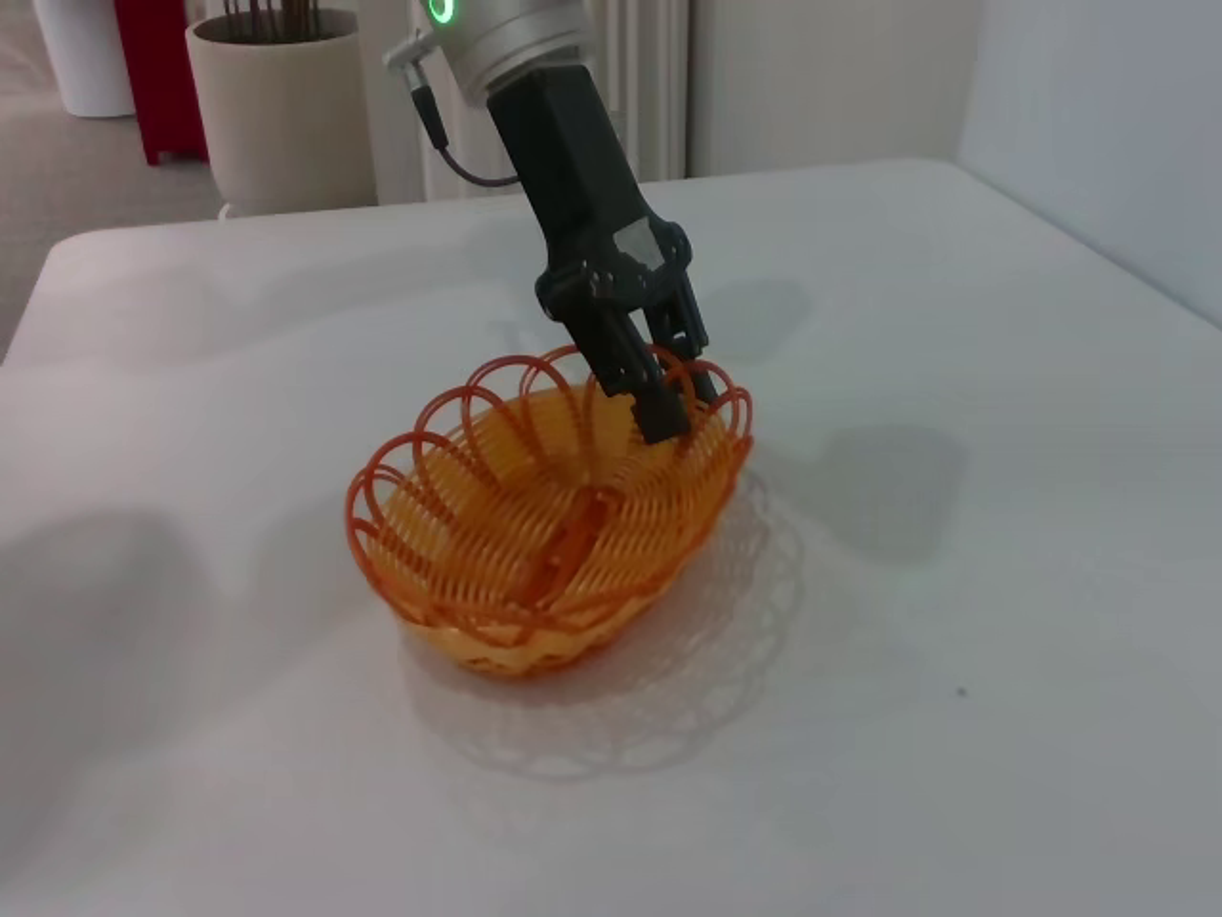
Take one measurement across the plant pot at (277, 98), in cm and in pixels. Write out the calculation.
Real size ≈ 26.1 cm
Edges: (200, 114), (363, 95)
Size in pixels = √((363 - 200)² + (114 - 95)²) = 164 px
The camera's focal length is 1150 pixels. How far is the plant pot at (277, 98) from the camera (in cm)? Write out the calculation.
Distance = focal length · real size / size in pixels = 1150 · 26.1 / 164 = 183.0 cm
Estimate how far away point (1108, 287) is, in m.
0.618
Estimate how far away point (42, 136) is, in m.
2.992
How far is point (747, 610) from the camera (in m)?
0.395
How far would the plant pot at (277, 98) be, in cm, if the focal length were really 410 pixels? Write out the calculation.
Distance = focal length · real size / size in pixels = 410 · 26.1 / 164 = 65.2 cm
